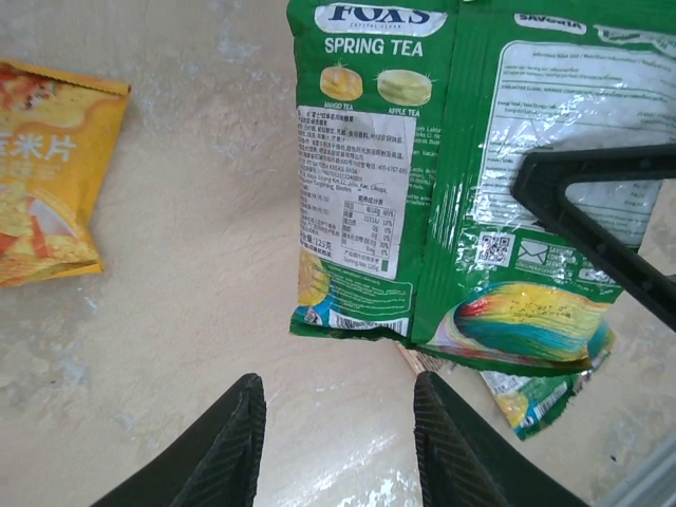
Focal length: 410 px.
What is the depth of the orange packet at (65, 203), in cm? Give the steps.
Actual span: about 12.7 cm
Endpoints: (65, 72), (65, 276)
Apparent span = 276 - 72 = 204 px
Depth = focal length * actual span / apparent span = 410 * 12.7 / 204 = 25.5 cm
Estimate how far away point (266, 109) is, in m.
0.311
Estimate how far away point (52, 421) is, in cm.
25.2
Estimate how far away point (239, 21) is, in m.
0.312
